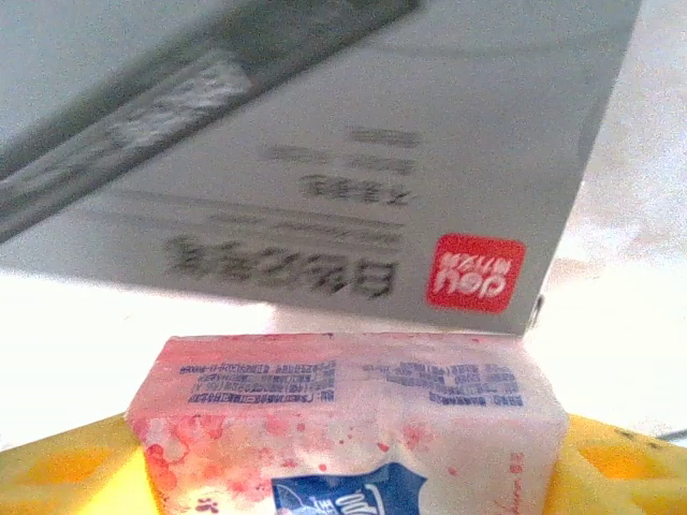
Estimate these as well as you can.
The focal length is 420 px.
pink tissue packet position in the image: <344, 429>
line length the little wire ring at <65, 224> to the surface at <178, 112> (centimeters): little wire ring not found
